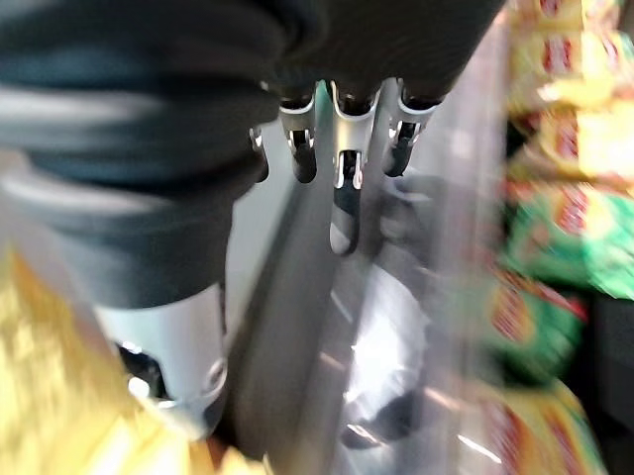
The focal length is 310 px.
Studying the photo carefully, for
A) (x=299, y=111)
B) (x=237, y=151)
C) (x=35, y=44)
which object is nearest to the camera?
(x=35, y=44)

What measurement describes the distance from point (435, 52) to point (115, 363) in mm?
172

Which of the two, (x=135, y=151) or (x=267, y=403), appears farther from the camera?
(x=267, y=403)

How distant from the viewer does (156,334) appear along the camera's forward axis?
0.065 m

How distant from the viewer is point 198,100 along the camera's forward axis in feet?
0.147

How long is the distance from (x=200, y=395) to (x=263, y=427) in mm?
77

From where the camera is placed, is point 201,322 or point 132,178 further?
point 201,322

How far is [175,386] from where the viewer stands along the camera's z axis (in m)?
0.075

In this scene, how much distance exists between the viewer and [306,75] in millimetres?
69

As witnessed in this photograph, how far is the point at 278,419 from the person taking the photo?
14.6cm

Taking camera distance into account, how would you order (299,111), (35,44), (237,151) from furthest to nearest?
(299,111) > (237,151) > (35,44)

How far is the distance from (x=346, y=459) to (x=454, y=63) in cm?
15.7

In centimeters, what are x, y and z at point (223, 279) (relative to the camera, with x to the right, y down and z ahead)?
(-1.8, 0.6, 7.3)

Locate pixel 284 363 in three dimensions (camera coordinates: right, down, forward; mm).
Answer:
(-9, 55, 154)

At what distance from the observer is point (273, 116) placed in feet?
0.205

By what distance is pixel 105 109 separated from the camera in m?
0.040

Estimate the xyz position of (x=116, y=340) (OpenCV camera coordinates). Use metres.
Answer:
(-0.039, 0.019, 0.067)

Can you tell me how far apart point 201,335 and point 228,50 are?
5.6 centimetres

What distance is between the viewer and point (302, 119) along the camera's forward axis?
0.129m

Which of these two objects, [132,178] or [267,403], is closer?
[132,178]

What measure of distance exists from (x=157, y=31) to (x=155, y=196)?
23mm

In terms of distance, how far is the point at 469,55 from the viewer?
75 mm

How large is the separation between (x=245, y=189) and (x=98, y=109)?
27mm
